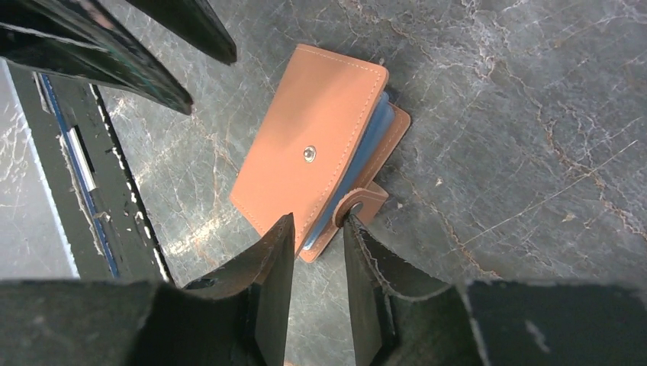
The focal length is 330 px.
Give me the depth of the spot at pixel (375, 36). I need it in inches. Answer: ~7.2 inches.
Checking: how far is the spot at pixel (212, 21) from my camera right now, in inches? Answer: ~5.6 inches.
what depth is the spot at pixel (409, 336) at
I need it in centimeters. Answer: ~5.1 centimeters.
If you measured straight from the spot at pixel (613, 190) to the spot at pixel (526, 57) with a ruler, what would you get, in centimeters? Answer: ~6.9 centimeters.
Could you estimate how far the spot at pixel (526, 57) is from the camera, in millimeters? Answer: ~151 millimeters.
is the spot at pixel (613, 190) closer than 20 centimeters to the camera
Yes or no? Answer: Yes.
